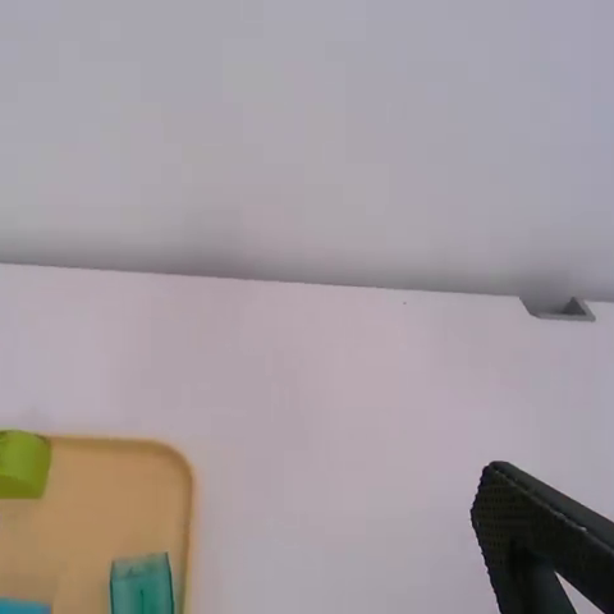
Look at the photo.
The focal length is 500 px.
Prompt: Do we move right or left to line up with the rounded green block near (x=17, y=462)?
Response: Left.

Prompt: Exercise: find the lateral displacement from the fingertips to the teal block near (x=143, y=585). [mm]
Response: Left by 50 millimeters.

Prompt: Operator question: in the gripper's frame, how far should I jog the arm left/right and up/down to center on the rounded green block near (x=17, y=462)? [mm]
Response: Left by 135 millimeters; down by 148 millimeters.

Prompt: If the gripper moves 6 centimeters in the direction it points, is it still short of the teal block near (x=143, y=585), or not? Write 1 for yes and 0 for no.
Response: 1

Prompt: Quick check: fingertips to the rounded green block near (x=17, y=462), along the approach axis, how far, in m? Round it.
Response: 0.17 meters.

